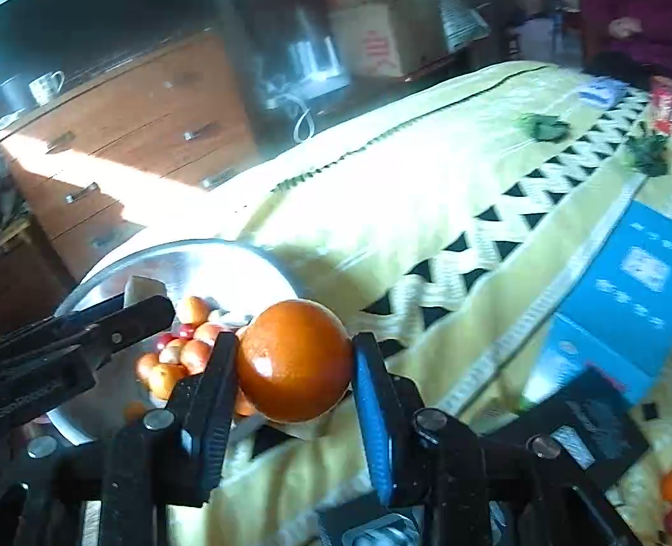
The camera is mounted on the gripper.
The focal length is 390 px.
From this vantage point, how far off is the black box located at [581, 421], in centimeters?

17.2

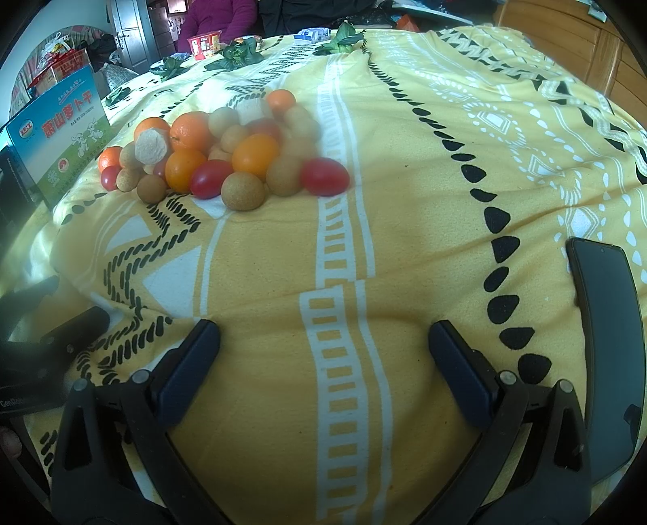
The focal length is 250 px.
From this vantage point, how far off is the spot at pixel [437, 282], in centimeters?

9.6

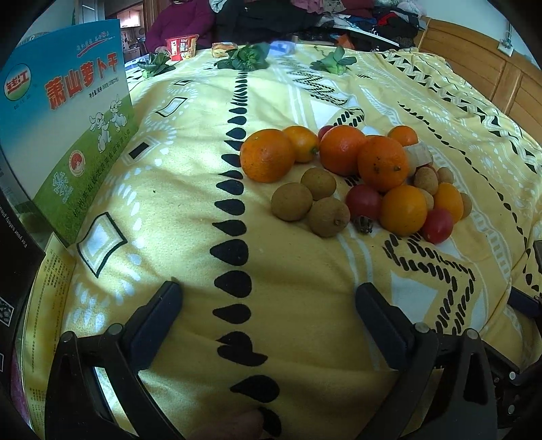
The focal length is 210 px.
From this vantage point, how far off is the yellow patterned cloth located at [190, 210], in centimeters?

11.4

